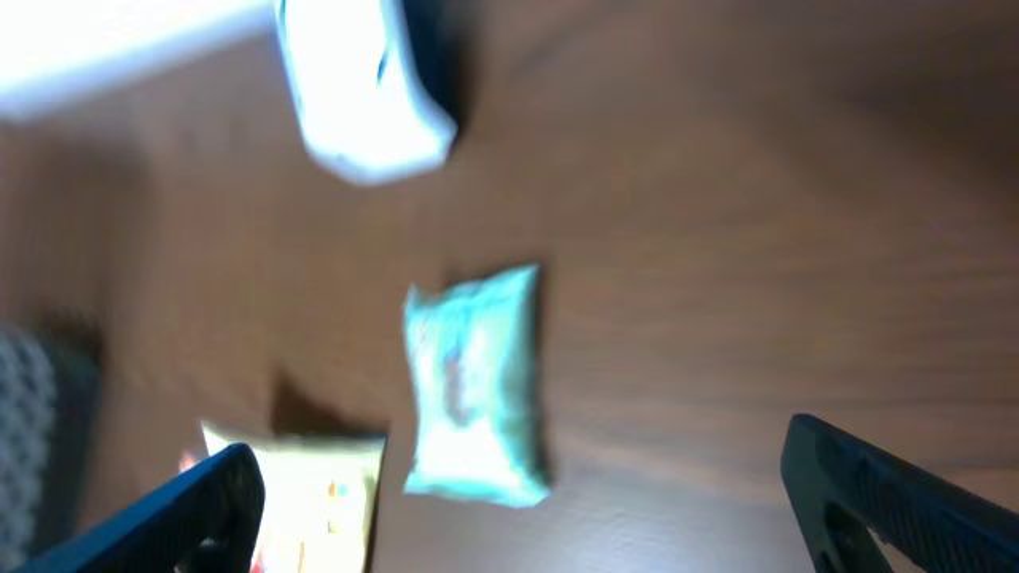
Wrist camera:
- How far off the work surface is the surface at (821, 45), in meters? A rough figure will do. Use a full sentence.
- The surface at (821, 45) is 0.00 metres above the work surface.
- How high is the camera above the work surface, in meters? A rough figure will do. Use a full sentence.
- The lens's height over the work surface is 0.28 metres.
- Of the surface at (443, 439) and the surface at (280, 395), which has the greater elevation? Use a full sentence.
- The one that's higher is the surface at (443, 439).
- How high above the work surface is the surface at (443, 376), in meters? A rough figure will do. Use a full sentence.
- Measured up from the work surface, the surface at (443, 376) is at 0.03 metres.
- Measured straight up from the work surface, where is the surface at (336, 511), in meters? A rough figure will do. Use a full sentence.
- Relative to the work surface, the height of the surface at (336, 511) is 0.02 metres.
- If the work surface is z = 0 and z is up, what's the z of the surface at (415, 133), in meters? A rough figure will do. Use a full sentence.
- The surface at (415, 133) is 0.04 metres above the work surface.
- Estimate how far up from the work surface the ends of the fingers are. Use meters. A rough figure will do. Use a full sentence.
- To bring its tips level with the work surface, the hand must descend 0.19 metres.
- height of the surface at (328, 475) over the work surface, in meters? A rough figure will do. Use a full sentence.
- The surface at (328, 475) is 0.02 metres above the work surface.
